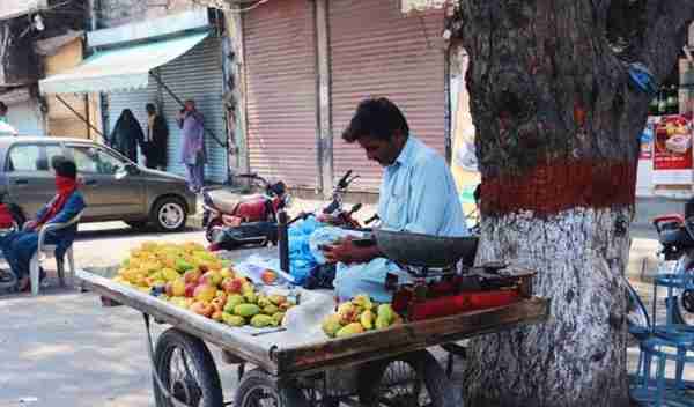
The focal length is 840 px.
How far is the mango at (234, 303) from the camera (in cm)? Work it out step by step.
Edge pixels: (226, 301), (244, 301)
True size ~ 7.9 cm
Size in the image = 244 - 226 = 18 px
Distance = focal length * true size / size in the image = 840 * 7.9 / 18 = 368.7 cm
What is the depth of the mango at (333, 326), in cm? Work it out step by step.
Edge pixels: (339, 315), (325, 333)
True size ~ 8.8 cm
Size in the image = sqrt((339 - 325)**2 + (333 - 315)**2) = 23 px
Distance = focal length * true size / size in the image = 840 * 8.8 / 23 = 321.4 cm
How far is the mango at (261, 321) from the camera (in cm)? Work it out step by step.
Edge pixels: (249, 321), (273, 320)
True size ~ 9.9 cm
Size in the image = sqrt((273 - 249)**2 + (321 - 320)**2) = 24 px
Distance = focal length * true size / size in the image = 840 * 9.9 / 24 = 346.5 cm
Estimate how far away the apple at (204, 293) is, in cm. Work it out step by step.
Edge pixels: (193, 292), (216, 292)
True size ~ 10.4 cm
Size in the image = 216 - 193 = 23 px
Distance = focal length * true size / size in the image = 840 * 10.4 / 23 = 379.8 cm
